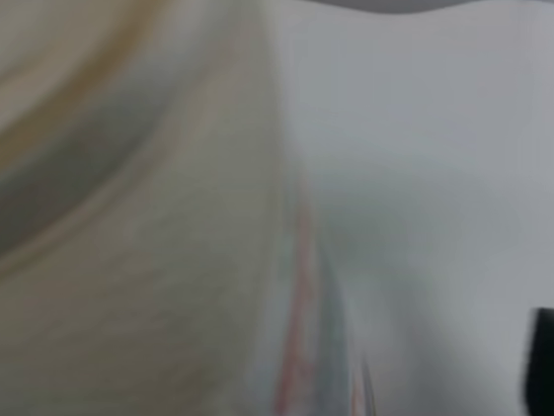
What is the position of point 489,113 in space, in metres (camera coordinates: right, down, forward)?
(0.068, -0.030, 0.196)

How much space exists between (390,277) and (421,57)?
0.089m

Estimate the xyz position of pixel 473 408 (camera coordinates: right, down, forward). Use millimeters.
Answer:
(46, 47, 142)

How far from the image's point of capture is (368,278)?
0.541ft

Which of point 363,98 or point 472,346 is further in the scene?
point 363,98

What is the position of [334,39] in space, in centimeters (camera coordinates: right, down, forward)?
(2.1, -6.1, 22.3)

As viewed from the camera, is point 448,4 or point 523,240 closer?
point 523,240

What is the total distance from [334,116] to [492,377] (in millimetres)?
96

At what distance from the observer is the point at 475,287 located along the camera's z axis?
160 millimetres

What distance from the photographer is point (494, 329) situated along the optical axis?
0.502 feet

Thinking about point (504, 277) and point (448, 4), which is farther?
point (448, 4)

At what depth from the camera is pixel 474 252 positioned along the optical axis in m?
0.167

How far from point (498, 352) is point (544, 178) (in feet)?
0.190

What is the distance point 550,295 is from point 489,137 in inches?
2.18

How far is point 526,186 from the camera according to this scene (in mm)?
178

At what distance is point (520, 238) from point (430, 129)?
0.046m

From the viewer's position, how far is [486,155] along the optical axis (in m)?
0.186

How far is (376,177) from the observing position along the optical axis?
185mm

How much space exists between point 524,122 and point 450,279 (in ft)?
0.205

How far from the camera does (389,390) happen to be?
14.6 centimetres

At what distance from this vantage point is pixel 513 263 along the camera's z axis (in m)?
0.163
